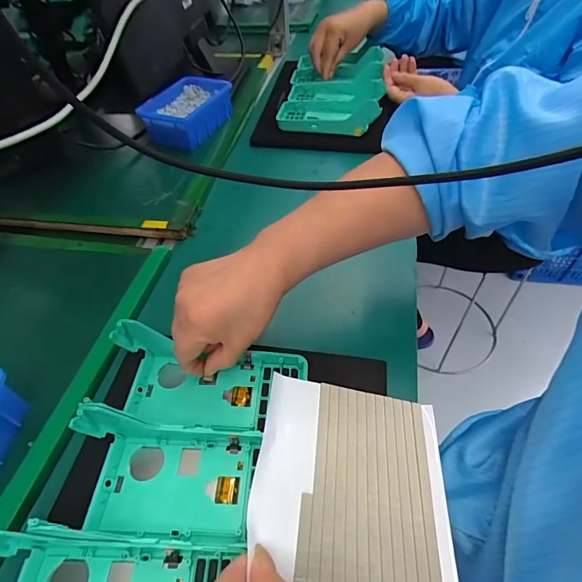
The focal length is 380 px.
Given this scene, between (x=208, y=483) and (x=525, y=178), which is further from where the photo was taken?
(x=208, y=483)

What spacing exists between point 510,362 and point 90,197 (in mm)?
1229

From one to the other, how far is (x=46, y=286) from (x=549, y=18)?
30.56 inches

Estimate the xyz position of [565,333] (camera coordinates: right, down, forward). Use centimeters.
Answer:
(82.0, 12.6, 113.1)

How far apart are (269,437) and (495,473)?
0.203 meters

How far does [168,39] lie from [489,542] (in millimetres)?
764

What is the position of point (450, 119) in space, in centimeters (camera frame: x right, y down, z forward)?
(11.8, -12.6, 27.9)

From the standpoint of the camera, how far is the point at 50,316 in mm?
470

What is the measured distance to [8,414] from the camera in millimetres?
303

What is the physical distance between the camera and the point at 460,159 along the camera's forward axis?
10.95 inches

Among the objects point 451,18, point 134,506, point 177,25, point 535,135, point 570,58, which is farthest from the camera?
point 451,18

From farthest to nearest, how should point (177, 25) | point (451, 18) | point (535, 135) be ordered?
point (451, 18) > point (177, 25) > point (535, 135)

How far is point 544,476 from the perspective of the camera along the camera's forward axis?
0.213 meters

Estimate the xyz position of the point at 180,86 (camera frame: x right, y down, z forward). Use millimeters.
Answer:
(-189, -352, 650)

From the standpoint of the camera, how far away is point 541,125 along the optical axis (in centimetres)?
24.0

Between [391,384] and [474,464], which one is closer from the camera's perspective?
[474,464]

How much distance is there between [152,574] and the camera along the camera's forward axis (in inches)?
9.98

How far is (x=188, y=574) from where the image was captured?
25.3 cm

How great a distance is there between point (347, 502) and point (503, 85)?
1.053ft

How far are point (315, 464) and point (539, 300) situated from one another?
1.104 meters

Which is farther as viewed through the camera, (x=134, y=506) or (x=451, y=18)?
(x=451, y=18)

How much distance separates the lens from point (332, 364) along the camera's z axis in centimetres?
35.0

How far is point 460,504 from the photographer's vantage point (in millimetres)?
319
